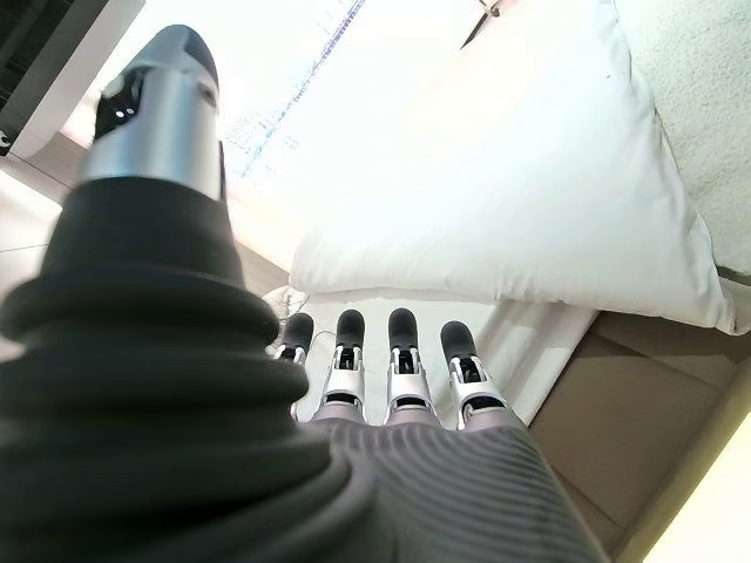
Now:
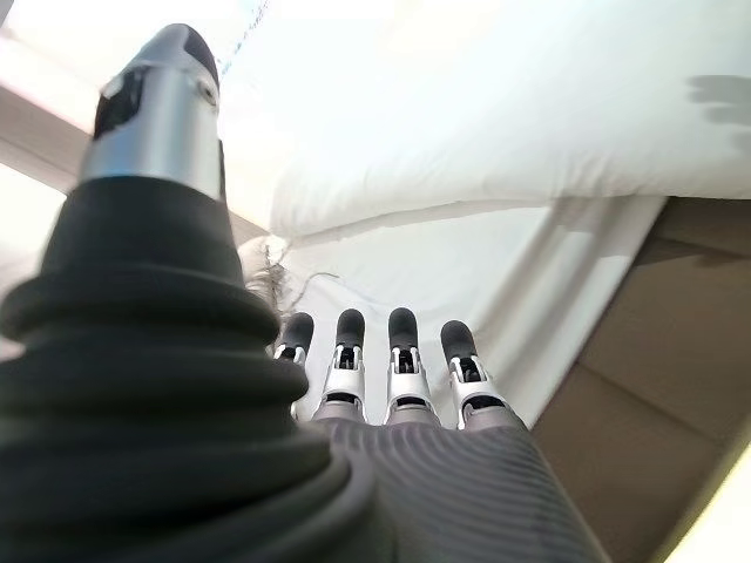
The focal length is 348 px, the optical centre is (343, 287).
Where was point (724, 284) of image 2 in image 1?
[641, 384]
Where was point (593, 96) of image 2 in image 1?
[524, 224]
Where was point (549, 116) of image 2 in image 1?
[494, 235]
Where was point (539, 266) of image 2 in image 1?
[488, 353]
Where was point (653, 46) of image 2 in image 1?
[570, 190]
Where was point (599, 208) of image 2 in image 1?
[536, 311]
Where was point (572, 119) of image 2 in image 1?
[508, 240]
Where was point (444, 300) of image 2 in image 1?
hidden
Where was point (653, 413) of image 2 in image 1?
[578, 493]
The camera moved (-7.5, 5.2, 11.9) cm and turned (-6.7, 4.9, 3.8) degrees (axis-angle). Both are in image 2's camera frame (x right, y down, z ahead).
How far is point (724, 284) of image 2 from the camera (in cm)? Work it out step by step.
In image 1: (641, 384)
Lens distortion: too large to triangulate
Depth ≈ 39.8 cm
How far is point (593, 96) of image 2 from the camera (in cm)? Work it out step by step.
In image 1: (524, 224)
Lens distortion: small
Corrected for the turn = (524, 224) rotated by (6.7, -4.9, -3.8) degrees = (487, 173)
Parallax in x = 487 - 593 = -106 px
Pixels from centre = 487 - 343 = 144 px
Depth = (focal length * move right - pixels from centre * move ahead) / parallax = (348 * (-7.5) - 144 * 11.9) / (-106) = (-2610 - 1713.6) / (-106) = -4323.6 / (-106) = 40.8 cm
